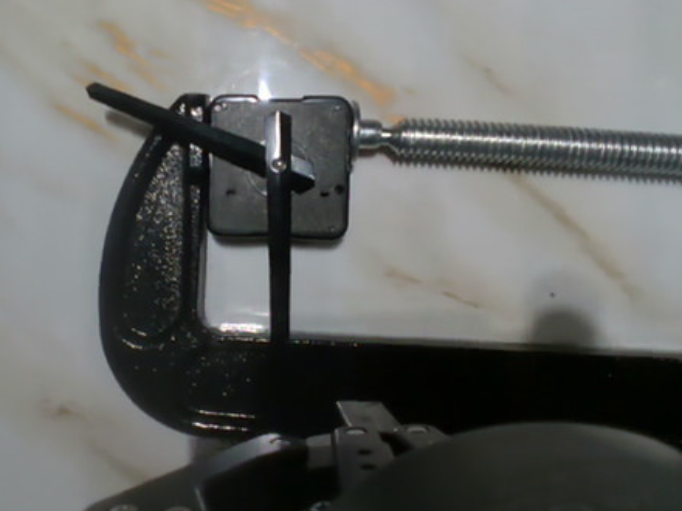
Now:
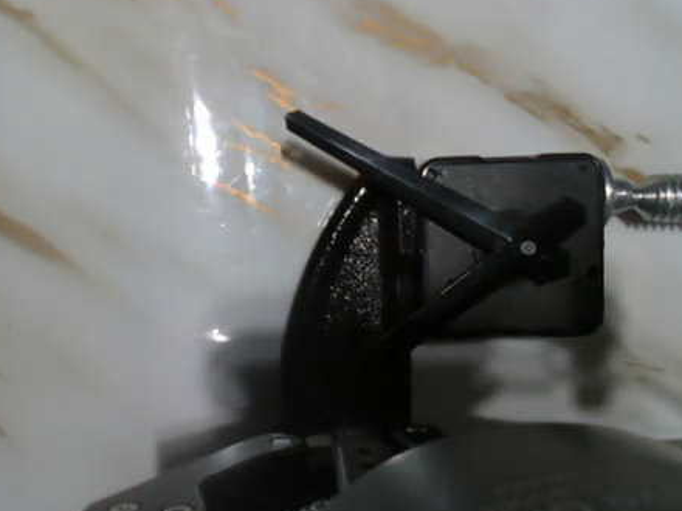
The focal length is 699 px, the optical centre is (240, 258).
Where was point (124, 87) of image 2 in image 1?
out of view
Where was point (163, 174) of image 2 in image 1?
[24, 101]
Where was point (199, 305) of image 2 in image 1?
[48, 209]
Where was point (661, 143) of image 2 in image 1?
[424, 96]
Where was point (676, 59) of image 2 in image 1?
[441, 28]
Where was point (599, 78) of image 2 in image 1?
[376, 41]
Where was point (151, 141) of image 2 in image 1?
[15, 75]
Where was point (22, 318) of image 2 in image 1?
out of view
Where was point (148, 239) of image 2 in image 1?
[10, 153]
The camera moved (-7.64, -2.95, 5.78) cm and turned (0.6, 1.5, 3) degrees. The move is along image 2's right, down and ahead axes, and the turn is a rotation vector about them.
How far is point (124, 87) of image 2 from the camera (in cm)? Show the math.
In image 1: out of view, so can't triangulate
Depth by eye ≈ 23.7 cm
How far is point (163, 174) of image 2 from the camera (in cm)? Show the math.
In image 1: (24, 101)
Lens distortion: small
Corrected for the turn = (24, 101) rotated by (-0.6, -1.5, -3) degrees = (-4, 119)
Disparity in x = -4 - 163 = -167 px
Pixels from centre = -4 - 240 = -244 px
Depth = (focal length * move right - pixels from centre * move ahead) / disparity = (699 * (-7.64) - (-244) * 5.78) / (-167) = (-5340.36 - (-1410.32)) / (-167) = -3930.04 / (-167) = 23.5 cm
